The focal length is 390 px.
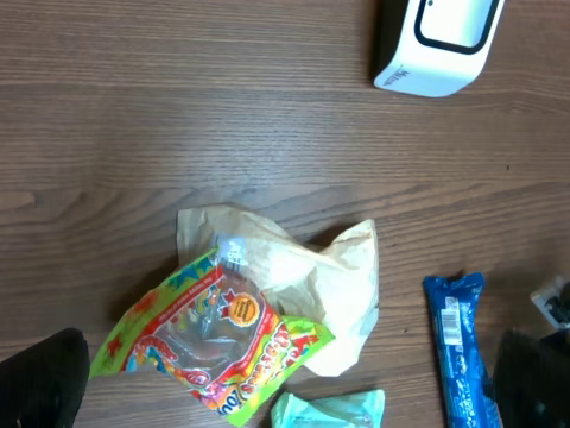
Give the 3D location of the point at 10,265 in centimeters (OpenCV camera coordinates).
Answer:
(-23.0, 4.3, 31.9)

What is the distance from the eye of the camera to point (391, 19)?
1.164 feet

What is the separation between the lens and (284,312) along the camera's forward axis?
1.129ft

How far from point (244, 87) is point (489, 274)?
335mm

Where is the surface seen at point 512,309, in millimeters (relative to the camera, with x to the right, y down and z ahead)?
(263, 111, 442)

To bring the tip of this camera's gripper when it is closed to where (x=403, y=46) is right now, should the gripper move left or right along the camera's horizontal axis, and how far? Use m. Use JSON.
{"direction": "right", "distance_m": 0.102}

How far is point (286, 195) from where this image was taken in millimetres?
373

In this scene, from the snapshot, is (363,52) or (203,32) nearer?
(203,32)

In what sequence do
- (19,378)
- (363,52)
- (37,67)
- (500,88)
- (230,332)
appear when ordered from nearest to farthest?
(19,378) < (230,332) < (37,67) < (363,52) < (500,88)

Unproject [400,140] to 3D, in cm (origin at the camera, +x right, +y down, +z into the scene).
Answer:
(12.0, -7.5, 39.8)

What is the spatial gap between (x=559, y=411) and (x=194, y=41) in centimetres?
36.3

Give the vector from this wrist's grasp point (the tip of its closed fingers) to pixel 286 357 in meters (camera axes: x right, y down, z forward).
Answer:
(0.002, 0.083, 0.220)

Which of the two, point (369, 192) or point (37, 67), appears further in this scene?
point (369, 192)

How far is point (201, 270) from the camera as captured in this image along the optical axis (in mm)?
287

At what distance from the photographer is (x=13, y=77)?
314 mm

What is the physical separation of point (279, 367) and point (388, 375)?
0.155m

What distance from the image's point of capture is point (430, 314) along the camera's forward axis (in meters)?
0.417

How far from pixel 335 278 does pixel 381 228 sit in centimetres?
9.5

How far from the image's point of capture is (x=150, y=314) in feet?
0.939

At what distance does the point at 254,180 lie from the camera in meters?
0.365

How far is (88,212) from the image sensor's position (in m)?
0.332

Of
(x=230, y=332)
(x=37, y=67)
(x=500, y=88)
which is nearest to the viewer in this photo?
(x=230, y=332)

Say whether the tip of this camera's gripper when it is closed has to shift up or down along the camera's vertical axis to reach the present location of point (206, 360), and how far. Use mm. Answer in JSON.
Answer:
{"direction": "down", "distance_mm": 80}

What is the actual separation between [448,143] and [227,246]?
261 millimetres

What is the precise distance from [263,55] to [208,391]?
299 millimetres

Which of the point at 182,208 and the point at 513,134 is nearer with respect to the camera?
the point at 182,208

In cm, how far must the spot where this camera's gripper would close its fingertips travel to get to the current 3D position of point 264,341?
22.0
